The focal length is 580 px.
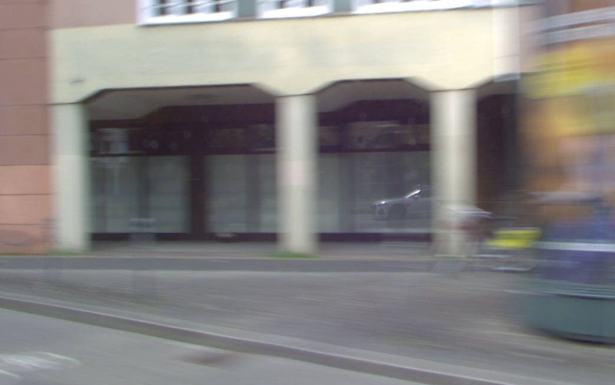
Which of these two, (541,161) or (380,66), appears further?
(380,66)

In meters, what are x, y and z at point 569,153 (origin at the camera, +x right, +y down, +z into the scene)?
(2.46, -0.35, 5.27)

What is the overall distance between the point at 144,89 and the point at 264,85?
2806 mm

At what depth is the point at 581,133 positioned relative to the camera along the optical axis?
5.19 meters

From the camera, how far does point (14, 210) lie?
13.2 m

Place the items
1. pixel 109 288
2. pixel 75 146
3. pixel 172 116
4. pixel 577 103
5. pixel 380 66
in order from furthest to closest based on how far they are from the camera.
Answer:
pixel 172 116, pixel 75 146, pixel 380 66, pixel 109 288, pixel 577 103

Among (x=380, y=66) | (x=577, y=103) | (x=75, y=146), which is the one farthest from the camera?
(x=75, y=146)

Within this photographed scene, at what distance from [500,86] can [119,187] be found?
10.0 metres

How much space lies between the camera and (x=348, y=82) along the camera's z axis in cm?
1173

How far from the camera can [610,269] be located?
5048mm

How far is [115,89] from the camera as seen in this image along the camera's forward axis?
13.1 metres

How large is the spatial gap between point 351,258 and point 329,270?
4.59 feet

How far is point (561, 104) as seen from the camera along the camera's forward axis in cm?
529

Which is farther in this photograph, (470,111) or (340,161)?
(340,161)

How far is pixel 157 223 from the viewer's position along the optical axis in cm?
1563

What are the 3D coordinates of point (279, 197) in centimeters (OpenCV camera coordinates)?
(-69, 11, 1486)

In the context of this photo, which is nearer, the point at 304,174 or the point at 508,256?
the point at 508,256

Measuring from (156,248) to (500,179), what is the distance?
26.4ft

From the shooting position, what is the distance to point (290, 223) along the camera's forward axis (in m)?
11.9

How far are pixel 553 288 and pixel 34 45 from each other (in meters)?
11.9

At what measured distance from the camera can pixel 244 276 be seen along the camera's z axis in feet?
31.6

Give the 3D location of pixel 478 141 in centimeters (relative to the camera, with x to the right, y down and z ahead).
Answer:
(401, -115, 1334)

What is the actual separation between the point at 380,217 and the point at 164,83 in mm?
5766
